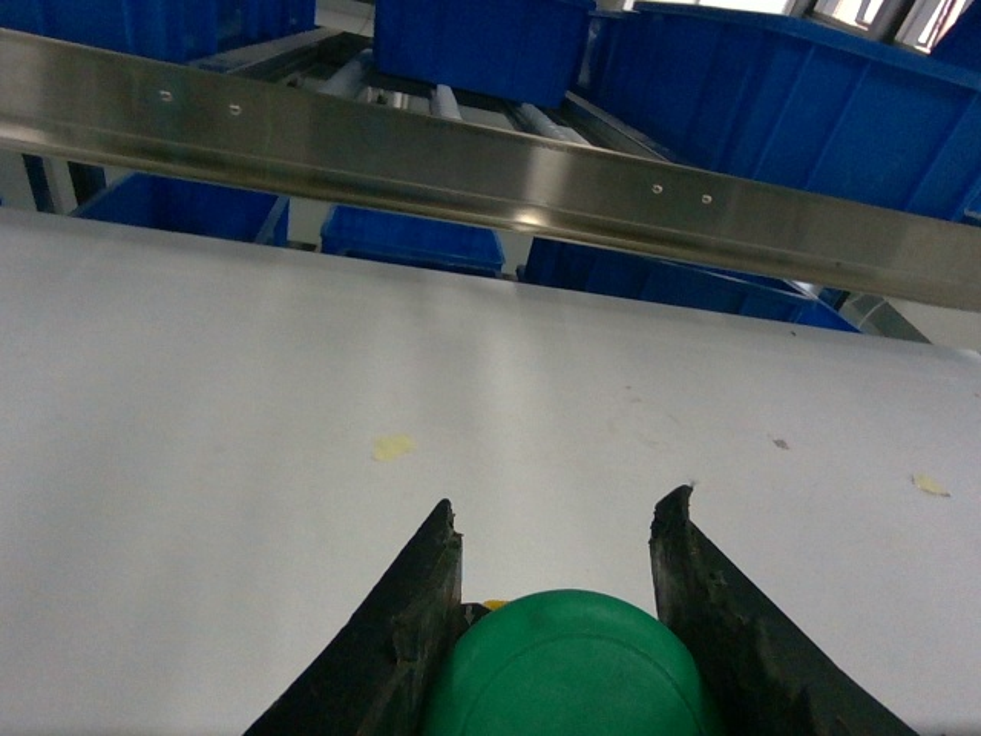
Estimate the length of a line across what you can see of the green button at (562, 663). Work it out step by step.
Actual size ~ 3.2 cm
Edge pixels: (445, 663), (695, 663)
Size in the image = 695 - 445 = 250 px
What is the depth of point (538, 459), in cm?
49.5
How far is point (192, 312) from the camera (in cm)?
53.8
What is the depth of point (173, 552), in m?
0.365
